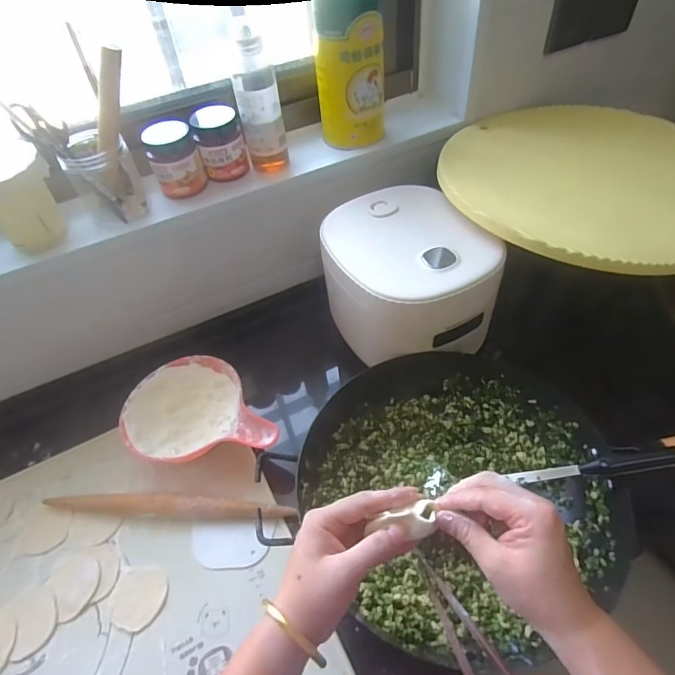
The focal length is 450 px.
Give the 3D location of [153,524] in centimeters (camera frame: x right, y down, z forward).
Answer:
(-22.8, 23.2, 56.4)

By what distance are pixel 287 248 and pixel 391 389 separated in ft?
1.27

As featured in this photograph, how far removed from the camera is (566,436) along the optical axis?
542mm

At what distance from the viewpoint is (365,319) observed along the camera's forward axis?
0.59 m

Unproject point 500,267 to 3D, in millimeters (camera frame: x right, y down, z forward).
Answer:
(201, -86, 561)

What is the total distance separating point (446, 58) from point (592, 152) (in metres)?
0.27

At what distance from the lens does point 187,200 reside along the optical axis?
675 millimetres

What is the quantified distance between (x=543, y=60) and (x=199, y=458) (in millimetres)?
814

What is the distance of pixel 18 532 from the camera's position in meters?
0.57

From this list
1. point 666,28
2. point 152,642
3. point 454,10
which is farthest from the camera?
point 666,28

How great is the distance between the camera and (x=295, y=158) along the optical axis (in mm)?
711

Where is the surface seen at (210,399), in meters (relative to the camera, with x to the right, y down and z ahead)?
(-0.185, 0.090, 0.662)

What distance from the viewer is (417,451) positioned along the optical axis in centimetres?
59.3

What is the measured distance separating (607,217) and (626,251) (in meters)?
0.07

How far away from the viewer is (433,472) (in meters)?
0.53

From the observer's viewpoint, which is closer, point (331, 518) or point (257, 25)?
point (331, 518)

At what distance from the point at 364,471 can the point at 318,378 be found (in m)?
0.52

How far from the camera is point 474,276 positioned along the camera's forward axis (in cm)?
54.1

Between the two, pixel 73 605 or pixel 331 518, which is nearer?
pixel 331 518

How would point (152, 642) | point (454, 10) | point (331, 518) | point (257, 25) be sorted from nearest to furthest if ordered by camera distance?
point (331, 518), point (152, 642), point (454, 10), point (257, 25)

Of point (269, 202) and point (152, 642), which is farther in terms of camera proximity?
point (269, 202)

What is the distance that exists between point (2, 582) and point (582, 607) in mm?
619

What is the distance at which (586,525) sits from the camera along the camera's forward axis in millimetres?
493
